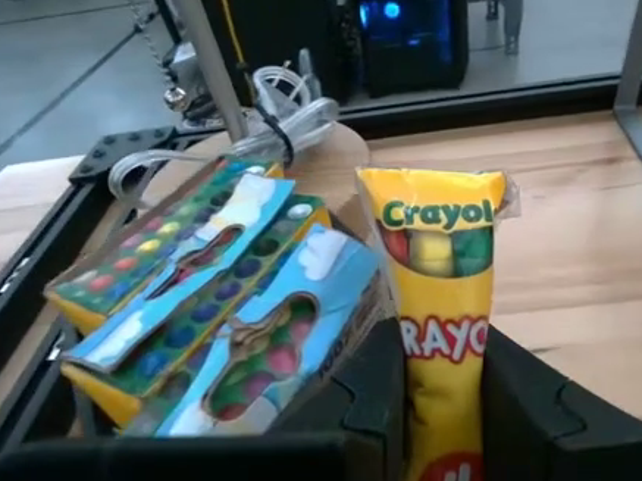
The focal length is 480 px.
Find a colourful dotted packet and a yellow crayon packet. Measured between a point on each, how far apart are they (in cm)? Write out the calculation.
Colourful dotted packet: pixel (93, 289), depth ~ 11.1 cm
Yellow crayon packet: pixel (434, 209), depth ~ 8.3 cm
Difference across the image ~ 7.9 cm
Depth difference = 11.1 - 8.3 = 2.8 cm
Total distance = sqrt(difference across the image**2 + depth difference**2) = sqrt(7.9**2 + 2.8**2) = 8.4 cm
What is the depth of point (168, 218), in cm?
13.3
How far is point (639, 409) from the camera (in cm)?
16.5
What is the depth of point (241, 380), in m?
0.088
